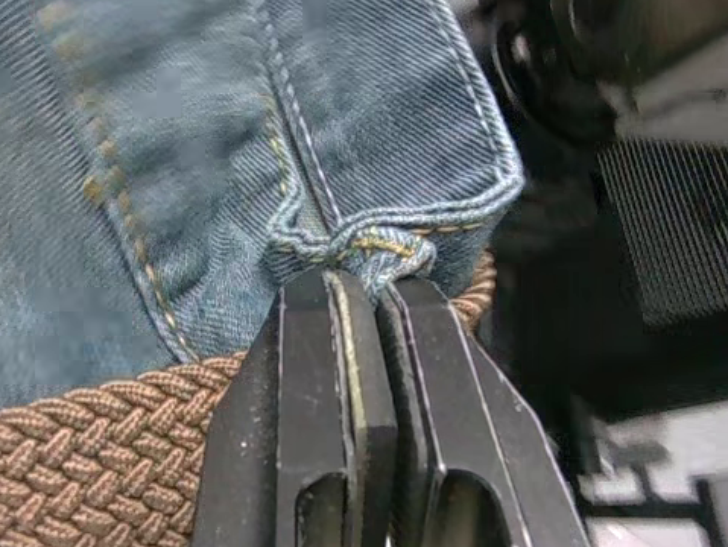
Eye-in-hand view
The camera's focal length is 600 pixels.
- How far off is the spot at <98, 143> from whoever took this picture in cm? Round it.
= 11
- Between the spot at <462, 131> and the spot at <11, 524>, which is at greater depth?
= spot at <462, 131>
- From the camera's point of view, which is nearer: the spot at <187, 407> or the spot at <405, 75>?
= spot at <187, 407>
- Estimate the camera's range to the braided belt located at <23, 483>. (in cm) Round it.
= 7
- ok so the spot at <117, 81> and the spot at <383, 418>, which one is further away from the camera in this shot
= spot at <117, 81>
